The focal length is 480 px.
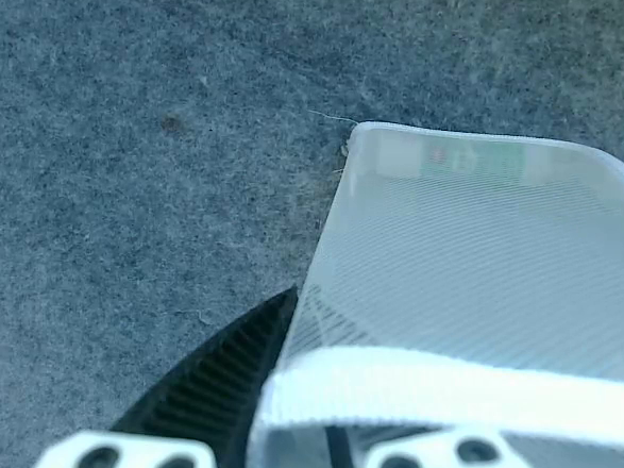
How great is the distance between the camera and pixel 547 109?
0.25 m

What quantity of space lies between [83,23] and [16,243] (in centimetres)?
12.1

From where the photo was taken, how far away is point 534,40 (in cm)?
24.6

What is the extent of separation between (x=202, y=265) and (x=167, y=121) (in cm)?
7.8

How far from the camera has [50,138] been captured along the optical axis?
0.840ft

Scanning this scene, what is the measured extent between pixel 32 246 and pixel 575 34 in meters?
0.30

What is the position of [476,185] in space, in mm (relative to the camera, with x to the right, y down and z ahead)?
(85, -25, 246)

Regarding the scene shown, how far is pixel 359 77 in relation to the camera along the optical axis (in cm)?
24.9

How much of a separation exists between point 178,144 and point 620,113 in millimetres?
230

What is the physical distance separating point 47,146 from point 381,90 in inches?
7.04

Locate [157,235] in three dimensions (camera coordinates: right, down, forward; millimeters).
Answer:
(-83, 1, 257)

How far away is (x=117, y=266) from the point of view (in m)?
0.26

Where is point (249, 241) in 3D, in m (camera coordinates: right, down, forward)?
(-0.034, 0.004, 0.256)

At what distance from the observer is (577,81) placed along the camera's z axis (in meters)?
0.25

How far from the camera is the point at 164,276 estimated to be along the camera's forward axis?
25.8cm

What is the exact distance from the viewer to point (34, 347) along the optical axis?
0.26 metres

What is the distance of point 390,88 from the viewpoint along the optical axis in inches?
9.81

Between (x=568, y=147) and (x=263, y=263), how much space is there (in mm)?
169
